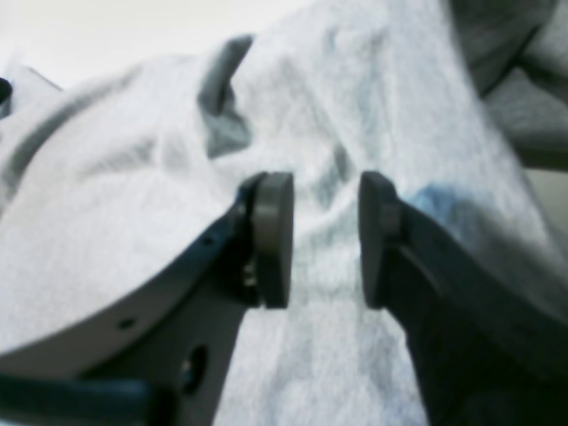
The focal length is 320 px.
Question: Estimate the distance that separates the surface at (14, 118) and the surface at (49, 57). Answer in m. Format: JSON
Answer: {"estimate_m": 0.074}

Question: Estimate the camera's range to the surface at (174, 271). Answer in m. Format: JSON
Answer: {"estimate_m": 0.075}

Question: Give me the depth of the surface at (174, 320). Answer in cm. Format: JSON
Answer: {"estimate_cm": 6.3}

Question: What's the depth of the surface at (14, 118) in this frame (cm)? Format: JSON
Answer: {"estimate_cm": 37.4}

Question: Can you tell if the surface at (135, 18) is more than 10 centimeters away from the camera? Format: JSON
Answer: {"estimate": true}

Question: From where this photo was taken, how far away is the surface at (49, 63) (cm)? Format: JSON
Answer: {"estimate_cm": 36.5}

